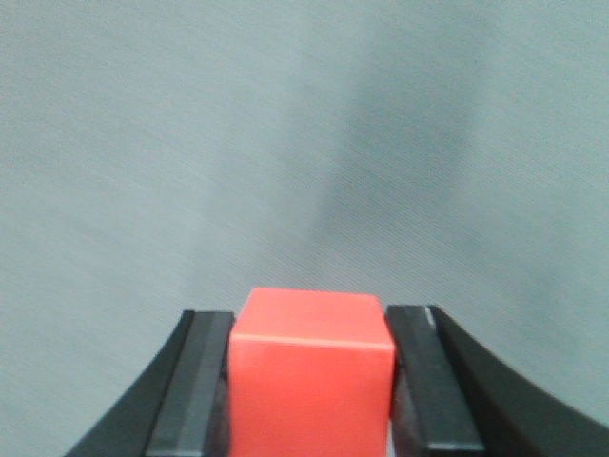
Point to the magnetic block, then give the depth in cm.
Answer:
(310, 367), 9.7 cm

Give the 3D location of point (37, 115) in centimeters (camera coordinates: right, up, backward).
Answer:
(-12.9, 4.7, -22.9)

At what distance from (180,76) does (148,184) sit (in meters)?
0.056

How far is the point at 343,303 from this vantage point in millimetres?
119

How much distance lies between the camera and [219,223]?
0.747 feet

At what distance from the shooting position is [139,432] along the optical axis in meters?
0.074

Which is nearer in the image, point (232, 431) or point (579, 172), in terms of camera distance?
point (232, 431)

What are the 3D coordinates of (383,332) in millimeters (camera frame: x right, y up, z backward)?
(17, -26, -102)

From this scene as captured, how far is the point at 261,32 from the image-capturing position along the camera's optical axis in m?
0.237

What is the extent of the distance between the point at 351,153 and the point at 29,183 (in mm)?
155

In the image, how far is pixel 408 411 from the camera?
0.085 meters

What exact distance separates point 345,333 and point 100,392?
0.166 meters

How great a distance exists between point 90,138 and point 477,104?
0.192 metres

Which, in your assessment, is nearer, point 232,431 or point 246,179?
point 232,431

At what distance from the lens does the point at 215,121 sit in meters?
0.232

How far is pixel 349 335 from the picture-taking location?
9.9cm

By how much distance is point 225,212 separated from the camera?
228 mm

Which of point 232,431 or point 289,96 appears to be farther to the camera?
point 289,96
